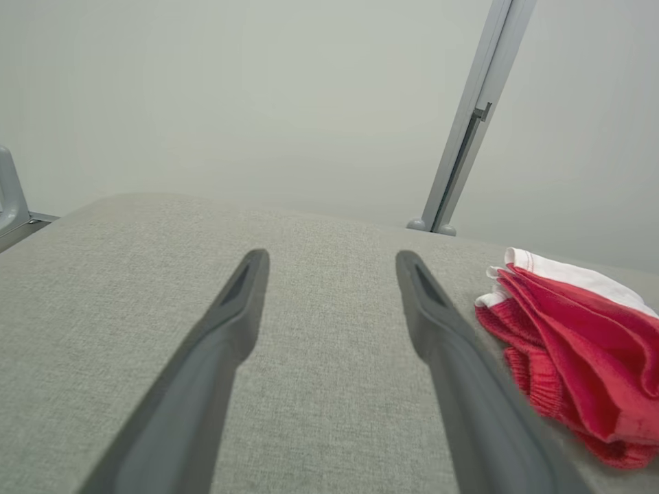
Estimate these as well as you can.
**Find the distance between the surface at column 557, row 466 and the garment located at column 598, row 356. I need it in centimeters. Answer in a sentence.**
The 3D distance between the surface at column 557, row 466 and the garment located at column 598, row 356 comes to 19.7 centimeters.

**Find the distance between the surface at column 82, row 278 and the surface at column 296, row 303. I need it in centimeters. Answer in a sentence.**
The 3D distance between the surface at column 82, row 278 and the surface at column 296, row 303 comes to 17.8 centimeters.

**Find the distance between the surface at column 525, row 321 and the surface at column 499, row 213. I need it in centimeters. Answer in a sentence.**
The 3D distance between the surface at column 525, row 321 and the surface at column 499, row 213 comes to 55.7 centimeters.

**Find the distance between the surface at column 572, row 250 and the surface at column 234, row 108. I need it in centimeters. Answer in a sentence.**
The 3D distance between the surface at column 572, row 250 and the surface at column 234, row 108 comes to 80.6 centimeters.

